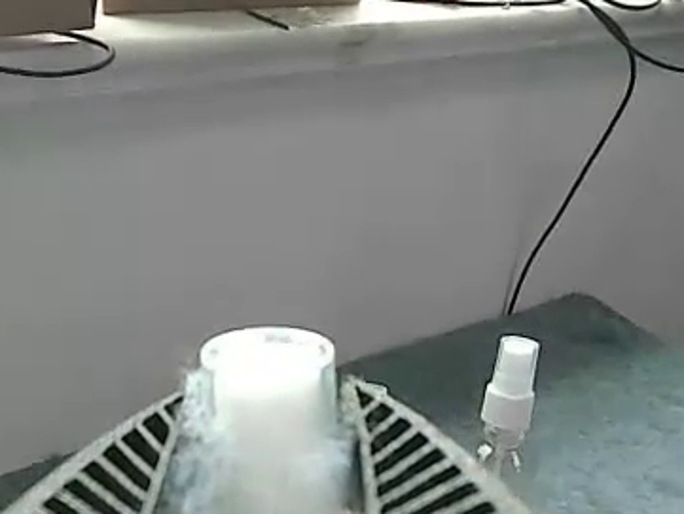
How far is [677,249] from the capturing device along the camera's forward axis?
37.83 inches

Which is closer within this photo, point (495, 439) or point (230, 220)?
point (495, 439)

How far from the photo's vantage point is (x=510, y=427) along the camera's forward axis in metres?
0.42

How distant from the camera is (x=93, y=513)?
0.10m

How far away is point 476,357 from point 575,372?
79 mm

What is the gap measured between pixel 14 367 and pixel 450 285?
1.257 ft

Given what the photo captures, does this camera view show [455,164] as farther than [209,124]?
Yes

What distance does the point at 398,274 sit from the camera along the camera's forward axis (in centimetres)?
69.7

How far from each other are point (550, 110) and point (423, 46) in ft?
0.59

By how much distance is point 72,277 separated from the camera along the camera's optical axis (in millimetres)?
504

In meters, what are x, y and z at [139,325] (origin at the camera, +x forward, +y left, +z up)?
(0.546, 0.132, -0.044)

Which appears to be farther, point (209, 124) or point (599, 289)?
point (599, 289)

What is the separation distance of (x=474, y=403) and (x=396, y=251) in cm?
13.1

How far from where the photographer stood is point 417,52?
61.8 cm

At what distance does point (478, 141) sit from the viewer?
2.318 feet

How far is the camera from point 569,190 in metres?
0.81

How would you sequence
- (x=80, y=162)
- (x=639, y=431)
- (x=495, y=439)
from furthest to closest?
(x=639, y=431) → (x=80, y=162) → (x=495, y=439)

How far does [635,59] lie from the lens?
78.7cm

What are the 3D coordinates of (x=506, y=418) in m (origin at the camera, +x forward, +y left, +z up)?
(0.418, -0.078, -0.077)

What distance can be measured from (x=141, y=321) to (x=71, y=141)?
0.13m

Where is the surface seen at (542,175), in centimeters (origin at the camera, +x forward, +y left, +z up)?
(77.5, -17.3, 7.1)

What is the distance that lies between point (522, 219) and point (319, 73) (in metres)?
0.28

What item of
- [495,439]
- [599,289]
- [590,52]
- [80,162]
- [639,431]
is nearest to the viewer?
[495,439]
